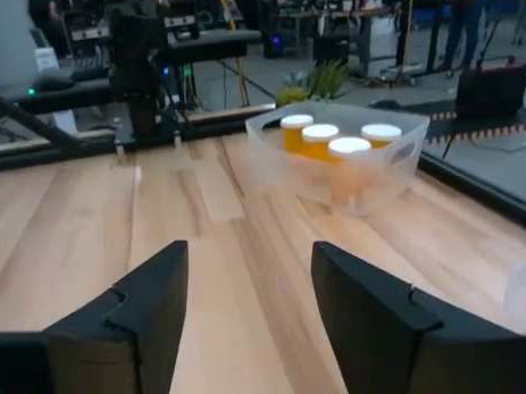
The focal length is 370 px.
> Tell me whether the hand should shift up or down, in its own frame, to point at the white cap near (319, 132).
down
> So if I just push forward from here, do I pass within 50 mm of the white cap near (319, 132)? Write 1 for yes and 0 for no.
0
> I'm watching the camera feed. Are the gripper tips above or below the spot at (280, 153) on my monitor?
below
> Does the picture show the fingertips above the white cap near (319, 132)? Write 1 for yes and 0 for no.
0
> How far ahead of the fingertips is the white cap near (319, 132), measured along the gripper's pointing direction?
365 mm
